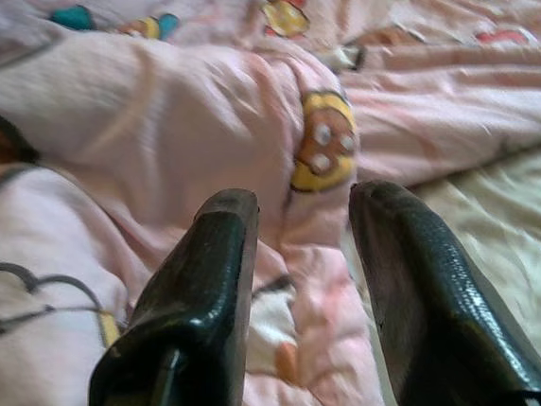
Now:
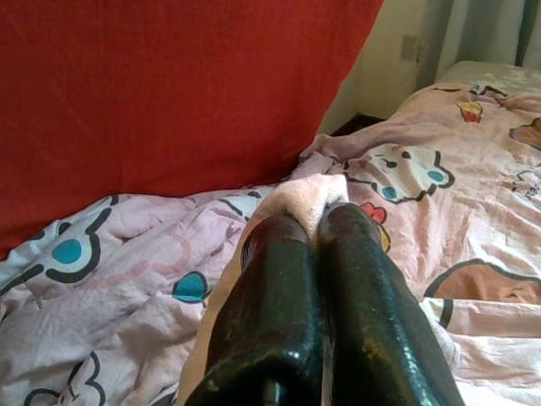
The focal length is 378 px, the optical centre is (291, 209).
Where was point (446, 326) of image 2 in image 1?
[360, 66]
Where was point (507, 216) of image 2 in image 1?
[430, 2]
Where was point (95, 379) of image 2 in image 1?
out of view
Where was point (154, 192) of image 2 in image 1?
out of view
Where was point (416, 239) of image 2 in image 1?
[336, 20]
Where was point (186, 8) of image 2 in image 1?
out of view
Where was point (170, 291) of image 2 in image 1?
[44, 16]
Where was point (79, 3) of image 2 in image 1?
out of view
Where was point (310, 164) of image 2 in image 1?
out of view
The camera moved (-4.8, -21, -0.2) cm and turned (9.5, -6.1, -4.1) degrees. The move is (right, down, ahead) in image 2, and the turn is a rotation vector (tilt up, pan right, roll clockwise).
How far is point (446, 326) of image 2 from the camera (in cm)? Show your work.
Match in image 1: (360, 66)
Lens distortion: small
With the camera's turn undone = (360, 66) rotated by (-9.5, 6.1, 4.1) degrees = (406, 138)
Parallax in y = 138 − 326 = -188 px
Pixels from centre = 138 − 209 = -71 px
Depth = (focal length × move down − pixels from centre × move ahead) ÷ parallax = (378 × (-21) − (-71) × (-0.2)) ÷ (-188) = (-7938 − 14.2) ÷ (-188) = -7952.2 ÷ (-188) = 42.3 cm
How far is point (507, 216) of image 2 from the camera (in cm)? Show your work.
Match in image 1: (430, 2)
Lens distortion: small
With the camera's turn undone = (430, 2) rotated by (-9.5, 6.1, 4.1) degrees = (478, 81)
Parallax in y = 81 − 216 = -135 px
Pixels from centre = 81 − 209 = -128 px
Depth = (focal length × move down − pixels from centre × move ahead) ÷ parallax = (378 × (-21) − (-128) × (-0.2)) ÷ (-135) = (-7938 − 25.6) ÷ (-135) = -7963.6 ÷ (-135) = 59.0 cm
